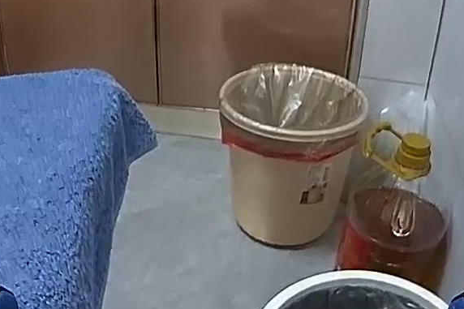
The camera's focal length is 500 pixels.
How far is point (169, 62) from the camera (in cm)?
119.4
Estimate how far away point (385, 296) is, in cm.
54.9
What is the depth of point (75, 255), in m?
0.306
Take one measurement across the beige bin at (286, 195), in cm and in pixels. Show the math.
Physical size ≈ 35.6 cm
Opposite edges: (251, 236), (305, 67)
Apparent size = √((305 − 251)² + (236 − 67)²) = 177 px
